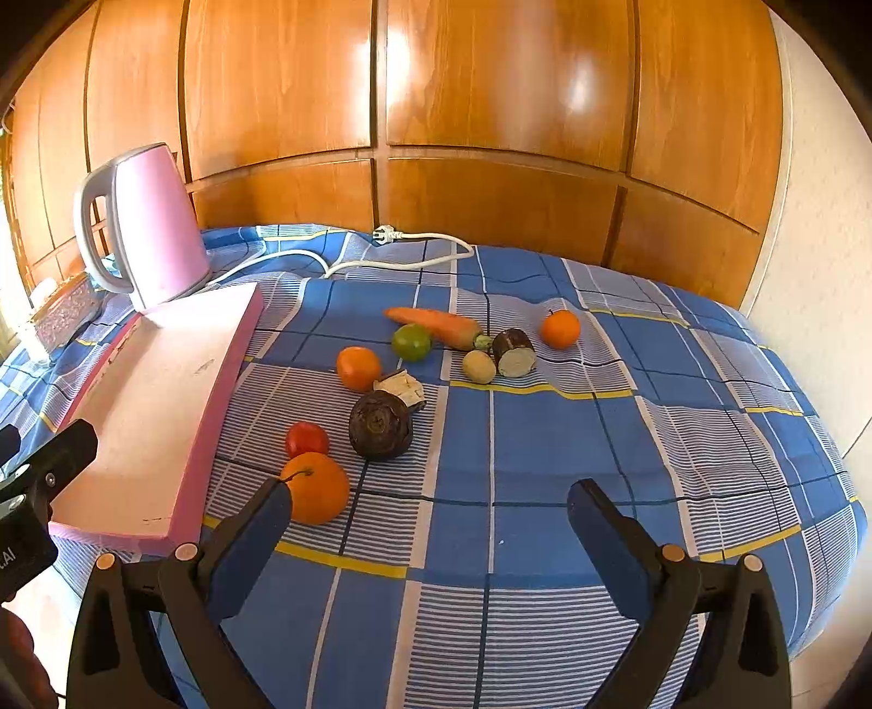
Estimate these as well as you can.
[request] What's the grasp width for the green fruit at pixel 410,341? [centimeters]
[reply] Close to 3.3 cm.
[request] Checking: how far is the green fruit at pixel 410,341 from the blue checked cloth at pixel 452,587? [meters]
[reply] My estimate is 0.194 m.
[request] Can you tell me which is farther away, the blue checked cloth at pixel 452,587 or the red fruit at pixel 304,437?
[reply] Farther: the red fruit
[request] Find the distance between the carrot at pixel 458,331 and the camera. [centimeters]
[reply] Around 29.4 cm.
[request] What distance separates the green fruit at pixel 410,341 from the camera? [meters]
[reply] Somewhere near 0.281 m.
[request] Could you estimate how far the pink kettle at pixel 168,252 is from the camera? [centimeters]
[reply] Estimated at 33.0 cm.
